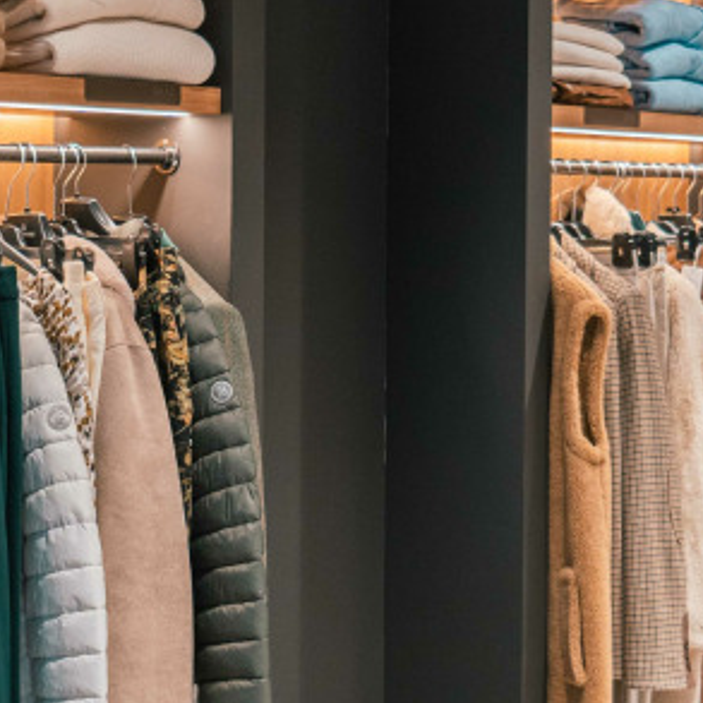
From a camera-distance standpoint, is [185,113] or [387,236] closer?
[185,113]

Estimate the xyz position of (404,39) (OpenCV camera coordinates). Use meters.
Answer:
(0.10, -0.59, 3.30)

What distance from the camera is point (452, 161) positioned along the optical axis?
10.6 ft

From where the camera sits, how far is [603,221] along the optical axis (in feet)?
11.9

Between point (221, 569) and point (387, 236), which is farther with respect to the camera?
point (387, 236)

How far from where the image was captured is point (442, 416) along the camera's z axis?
327 cm

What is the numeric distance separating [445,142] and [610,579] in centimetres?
86

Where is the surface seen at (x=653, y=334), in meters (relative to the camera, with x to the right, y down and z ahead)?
(0.57, -0.03, 3.33)

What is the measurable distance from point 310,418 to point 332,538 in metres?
0.24

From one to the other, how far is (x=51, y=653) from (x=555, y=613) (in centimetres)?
120

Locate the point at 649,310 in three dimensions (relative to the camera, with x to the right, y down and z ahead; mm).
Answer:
(557, -77, 3317)

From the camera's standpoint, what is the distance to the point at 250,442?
2623mm

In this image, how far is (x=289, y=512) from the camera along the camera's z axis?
10.4 feet

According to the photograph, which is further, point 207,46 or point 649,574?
point 649,574

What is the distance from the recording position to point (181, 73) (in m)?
2.71

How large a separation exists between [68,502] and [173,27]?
84cm

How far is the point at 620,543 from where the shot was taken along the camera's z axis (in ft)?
10.8

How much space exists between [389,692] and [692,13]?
1634 millimetres

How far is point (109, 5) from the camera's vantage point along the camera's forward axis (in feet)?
8.55

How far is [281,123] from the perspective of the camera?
3.14 metres

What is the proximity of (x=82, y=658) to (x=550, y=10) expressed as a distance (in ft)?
5.04
